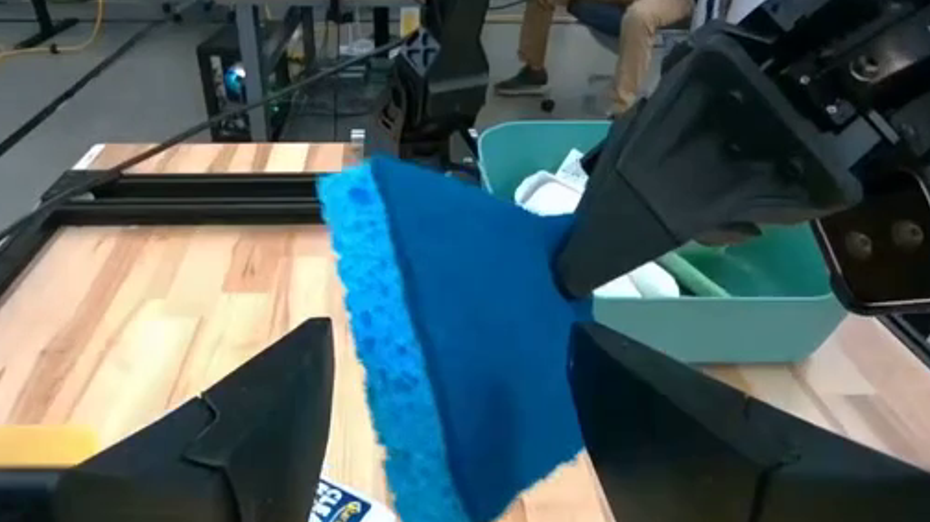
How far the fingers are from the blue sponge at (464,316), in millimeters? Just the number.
7

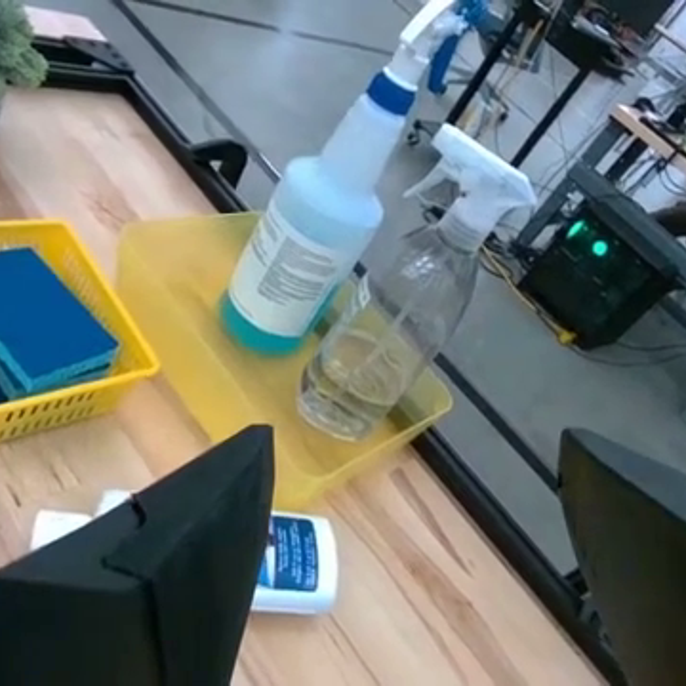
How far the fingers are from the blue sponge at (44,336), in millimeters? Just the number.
350

